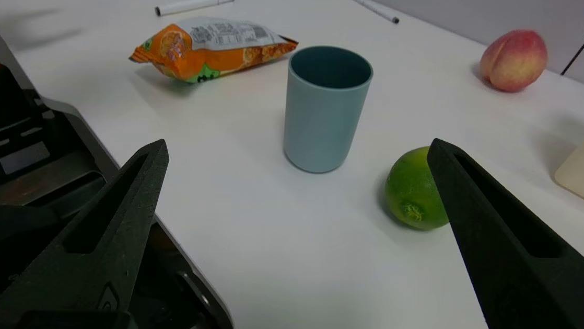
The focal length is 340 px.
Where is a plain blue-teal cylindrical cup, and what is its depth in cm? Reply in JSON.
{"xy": [328, 70], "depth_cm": 32.7}
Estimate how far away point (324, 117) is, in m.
0.28
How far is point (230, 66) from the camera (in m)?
0.45
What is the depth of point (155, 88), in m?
0.44
